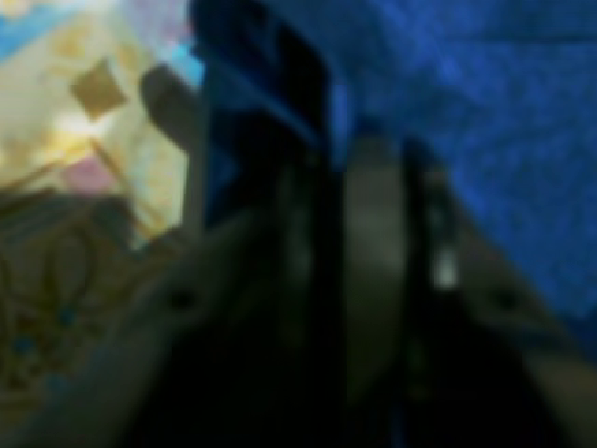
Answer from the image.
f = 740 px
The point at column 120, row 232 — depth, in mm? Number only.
136
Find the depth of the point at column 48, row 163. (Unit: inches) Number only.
5.3
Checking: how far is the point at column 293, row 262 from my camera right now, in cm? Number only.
9.5
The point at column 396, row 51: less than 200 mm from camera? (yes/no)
Yes.
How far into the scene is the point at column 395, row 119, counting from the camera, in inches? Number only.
5.0
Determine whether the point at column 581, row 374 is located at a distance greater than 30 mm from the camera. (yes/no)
Yes.
